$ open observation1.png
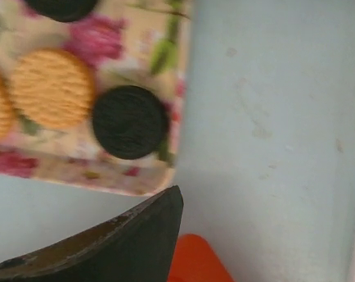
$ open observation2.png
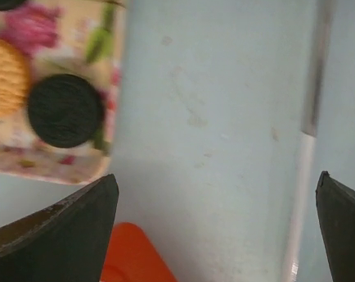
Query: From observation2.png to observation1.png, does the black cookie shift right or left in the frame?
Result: Right.
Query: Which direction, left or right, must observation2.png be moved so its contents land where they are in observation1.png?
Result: Right.
